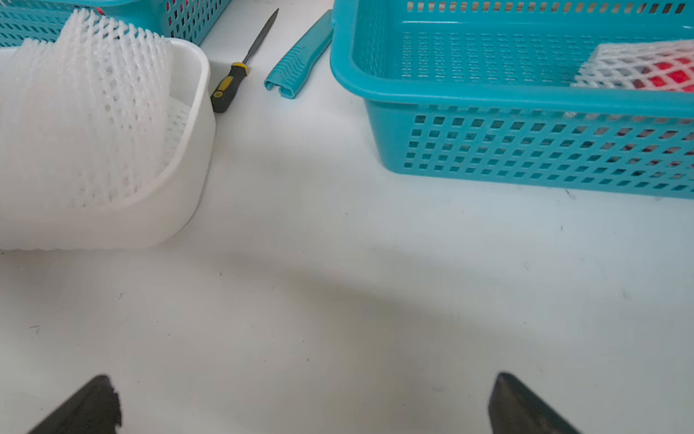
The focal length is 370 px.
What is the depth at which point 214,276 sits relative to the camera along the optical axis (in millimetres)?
248

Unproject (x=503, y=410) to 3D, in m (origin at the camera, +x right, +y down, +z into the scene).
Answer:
(0.037, 0.044, 0.102)

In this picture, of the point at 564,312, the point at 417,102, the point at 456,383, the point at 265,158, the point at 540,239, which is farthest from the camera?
the point at 265,158

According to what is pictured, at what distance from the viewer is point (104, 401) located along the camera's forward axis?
8.8 cm

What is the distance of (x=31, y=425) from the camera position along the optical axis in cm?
19.9

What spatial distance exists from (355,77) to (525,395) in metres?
0.154

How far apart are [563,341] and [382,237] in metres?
0.114

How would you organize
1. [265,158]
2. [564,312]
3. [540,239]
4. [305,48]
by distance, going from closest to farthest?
[564,312]
[540,239]
[265,158]
[305,48]

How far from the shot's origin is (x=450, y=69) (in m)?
0.360

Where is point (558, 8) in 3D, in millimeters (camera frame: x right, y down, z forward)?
(203, -192, 383)

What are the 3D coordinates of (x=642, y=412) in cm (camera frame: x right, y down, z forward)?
(14.7, 9.1, 22.0)

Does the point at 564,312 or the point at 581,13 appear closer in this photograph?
the point at 564,312

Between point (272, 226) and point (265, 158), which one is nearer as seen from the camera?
point (272, 226)

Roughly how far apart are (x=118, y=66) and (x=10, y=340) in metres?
0.189

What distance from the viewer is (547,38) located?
0.385m

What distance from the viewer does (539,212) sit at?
0.923 ft

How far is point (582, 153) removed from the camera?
0.801ft

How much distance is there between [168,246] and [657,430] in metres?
0.295

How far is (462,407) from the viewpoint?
216 mm

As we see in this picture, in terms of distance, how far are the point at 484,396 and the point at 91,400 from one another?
19.6 centimetres

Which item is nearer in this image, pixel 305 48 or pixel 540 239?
pixel 540 239

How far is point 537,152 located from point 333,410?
0.191m

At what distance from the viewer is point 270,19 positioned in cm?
40.9
